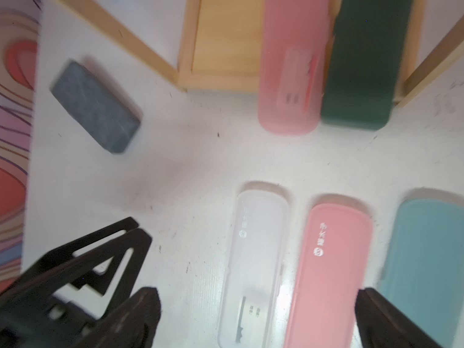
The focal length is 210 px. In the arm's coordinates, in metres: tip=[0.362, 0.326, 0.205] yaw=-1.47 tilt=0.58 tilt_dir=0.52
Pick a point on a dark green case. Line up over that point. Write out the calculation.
Dark green case: at (362, 63)
Spot straight below the gripper: (298, 232)
Error right in the image ≈ 0.072 m
Error up in the image ≈ 0.176 m
Image right, in the arm's axes = (cos(yaw), sin(yaw)) = (cos(-1.47), sin(-1.47)) = (0.101, -0.995)
Image up, in the arm's axes = (-sin(yaw), cos(yaw)) = (0.995, 0.101)
Move = error right · image right + error up · image up = 0.072 · (0.101, -0.995) + 0.176 · (0.995, 0.101) = (0.182, -0.054) m
New position = tip + move = (0.362, 0.326) + (0.182, -0.054) = (0.544, 0.272) m
Distance to move = √(0.182² + (-0.054)²) = 0.190 m
Lined up before moving (within 0.02 m)? 0.190 ≥ 0.02, so no
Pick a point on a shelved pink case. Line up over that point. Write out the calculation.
Shelved pink case: at (289, 69)
Spot straight below the gripper: (298, 232)
Error right in the image ≈ -0.003 m
Error up in the image ≈ 0.184 m
Image right, in the arm's axes = (cos(yaw), sin(yaw)) = (cos(-1.47), sin(-1.47)) = (0.101, -0.995)
Image up, in the arm's axes = (-sin(yaw), cos(yaw)) = (0.995, 0.101)
Move = error right · image right + error up · image up = -0.003 · (0.101, -0.995) + 0.184 · (0.995, 0.101) = (0.183, 0.022) m
New position = tip + move = (0.362, 0.326) + (0.183, 0.022) = (0.545, 0.348) m
Distance to move = √(0.183² + 0.022²) = 0.184 m
Lined up before moving (within 0.02 m)? 0.184 ≥ 0.02, so no
